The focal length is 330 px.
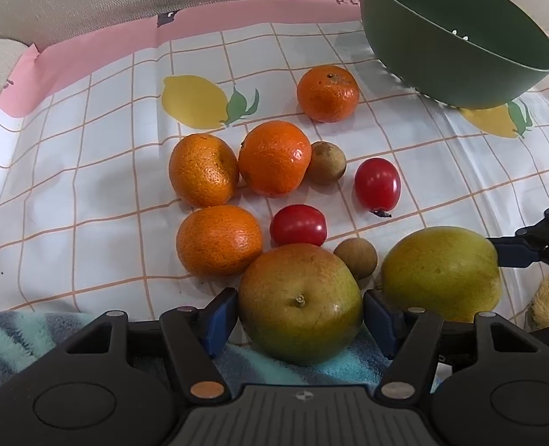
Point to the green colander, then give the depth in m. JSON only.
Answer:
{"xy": [454, 37], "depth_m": 0.156}

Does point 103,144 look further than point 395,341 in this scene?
Yes

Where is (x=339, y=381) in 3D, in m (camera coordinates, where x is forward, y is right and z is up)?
(0.152, 0.032, -0.082)

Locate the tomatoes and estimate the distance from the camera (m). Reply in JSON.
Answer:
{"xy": [377, 184], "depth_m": 0.191}

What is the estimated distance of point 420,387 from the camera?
2.24 inches

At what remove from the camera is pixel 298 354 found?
0.410 ft

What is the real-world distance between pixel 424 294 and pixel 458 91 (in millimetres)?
163

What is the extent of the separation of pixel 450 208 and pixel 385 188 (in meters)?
0.06

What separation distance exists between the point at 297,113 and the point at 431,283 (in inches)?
6.16

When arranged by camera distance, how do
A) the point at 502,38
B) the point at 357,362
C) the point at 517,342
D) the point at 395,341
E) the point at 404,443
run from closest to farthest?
1. the point at 404,443
2. the point at 517,342
3. the point at 395,341
4. the point at 357,362
5. the point at 502,38

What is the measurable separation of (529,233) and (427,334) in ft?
0.41

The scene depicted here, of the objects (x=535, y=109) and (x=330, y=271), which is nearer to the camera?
(x=330, y=271)

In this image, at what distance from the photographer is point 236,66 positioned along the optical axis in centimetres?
25.3

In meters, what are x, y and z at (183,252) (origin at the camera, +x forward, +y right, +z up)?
(0.164, -0.047, -0.015)

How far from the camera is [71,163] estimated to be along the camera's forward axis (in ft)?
0.71

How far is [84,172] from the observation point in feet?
0.69

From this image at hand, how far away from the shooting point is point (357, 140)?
22.7cm

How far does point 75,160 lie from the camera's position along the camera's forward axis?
0.711ft

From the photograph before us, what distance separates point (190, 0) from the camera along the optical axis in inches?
12.77
